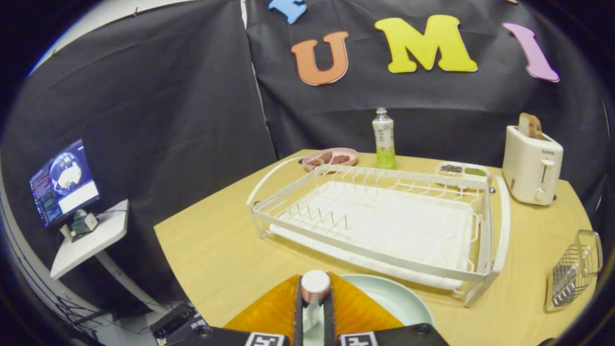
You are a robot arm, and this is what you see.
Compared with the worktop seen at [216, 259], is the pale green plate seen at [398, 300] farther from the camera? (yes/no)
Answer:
no
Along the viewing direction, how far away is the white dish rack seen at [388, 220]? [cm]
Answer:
approximately 36.2 cm
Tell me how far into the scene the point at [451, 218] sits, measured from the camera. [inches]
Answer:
approximately 12.7 in
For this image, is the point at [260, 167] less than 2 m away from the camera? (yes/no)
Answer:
yes
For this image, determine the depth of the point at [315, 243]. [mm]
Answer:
approximately 312 mm
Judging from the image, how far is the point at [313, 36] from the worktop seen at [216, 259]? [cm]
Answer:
approximately 105.2 cm
